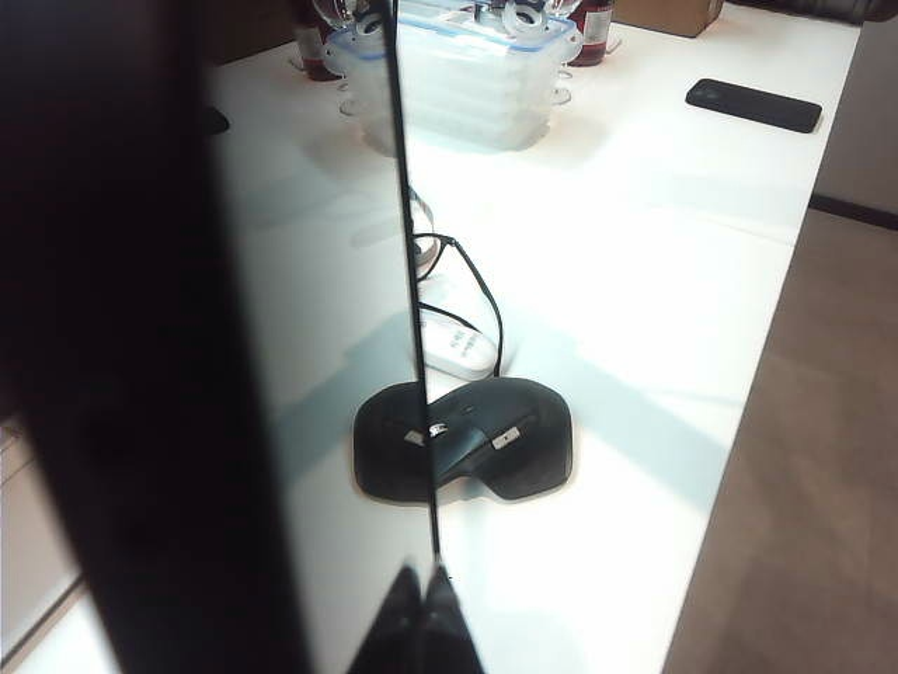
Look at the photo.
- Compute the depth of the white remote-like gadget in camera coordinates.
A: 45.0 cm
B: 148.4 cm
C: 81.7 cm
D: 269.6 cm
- A
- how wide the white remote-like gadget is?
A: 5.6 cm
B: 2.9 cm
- A
